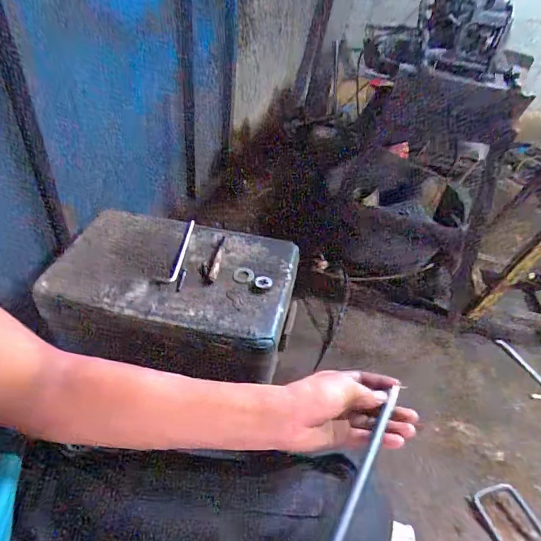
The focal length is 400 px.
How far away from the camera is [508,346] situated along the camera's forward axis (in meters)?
1.259

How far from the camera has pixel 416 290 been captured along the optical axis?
1.317m

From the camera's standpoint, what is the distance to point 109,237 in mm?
911

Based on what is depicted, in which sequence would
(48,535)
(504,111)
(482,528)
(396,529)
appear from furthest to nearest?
(504,111), (482,528), (396,529), (48,535)

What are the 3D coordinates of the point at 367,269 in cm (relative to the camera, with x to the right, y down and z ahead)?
(32.6, -0.3, 135.5)

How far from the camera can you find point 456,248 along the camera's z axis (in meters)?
1.295

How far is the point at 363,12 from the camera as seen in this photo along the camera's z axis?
2.057 metres

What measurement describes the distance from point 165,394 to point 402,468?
30.14 inches

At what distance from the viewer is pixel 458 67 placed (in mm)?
909

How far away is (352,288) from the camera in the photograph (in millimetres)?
1337

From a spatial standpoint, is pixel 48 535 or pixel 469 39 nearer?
pixel 48 535

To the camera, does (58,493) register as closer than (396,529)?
Yes

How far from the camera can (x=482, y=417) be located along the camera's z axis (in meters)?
1.074

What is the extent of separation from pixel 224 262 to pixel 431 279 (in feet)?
2.546

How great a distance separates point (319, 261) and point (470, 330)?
0.528 m

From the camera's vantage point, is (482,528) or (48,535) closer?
(48,535)

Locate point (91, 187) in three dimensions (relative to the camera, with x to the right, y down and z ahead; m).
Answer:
(-0.331, -0.152, 0.735)

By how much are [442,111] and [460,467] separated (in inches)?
34.09

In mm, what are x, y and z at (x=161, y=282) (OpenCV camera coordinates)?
(-223, 26, 807)

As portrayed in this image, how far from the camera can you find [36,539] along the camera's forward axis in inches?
13.79

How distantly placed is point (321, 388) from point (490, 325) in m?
1.112

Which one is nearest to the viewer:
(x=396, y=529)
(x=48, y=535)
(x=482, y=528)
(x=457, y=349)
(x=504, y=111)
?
(x=48, y=535)

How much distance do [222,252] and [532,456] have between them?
0.930 meters
